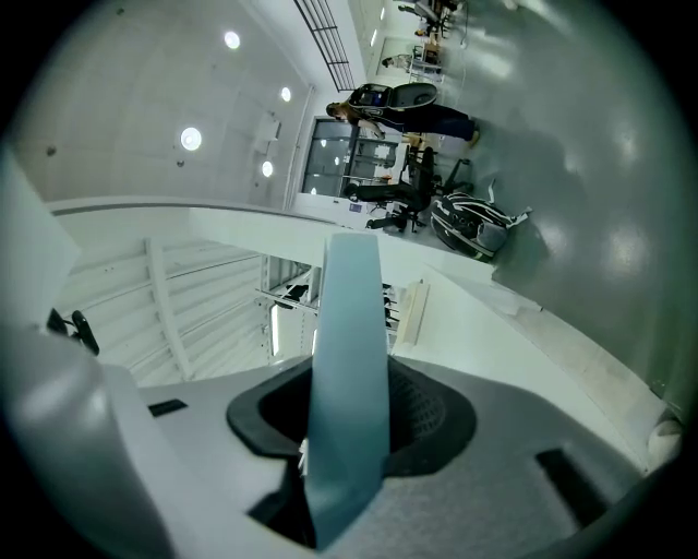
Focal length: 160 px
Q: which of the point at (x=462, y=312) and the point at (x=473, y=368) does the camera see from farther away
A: the point at (x=462, y=312)
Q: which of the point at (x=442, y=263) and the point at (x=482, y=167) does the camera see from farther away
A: the point at (x=482, y=167)
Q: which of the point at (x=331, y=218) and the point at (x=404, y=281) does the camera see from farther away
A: the point at (x=331, y=218)
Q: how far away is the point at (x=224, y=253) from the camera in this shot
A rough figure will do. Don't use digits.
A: one hundred ninety centimetres
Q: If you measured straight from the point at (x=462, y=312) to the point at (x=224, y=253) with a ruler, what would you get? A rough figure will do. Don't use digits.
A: two hundred fifty-six centimetres
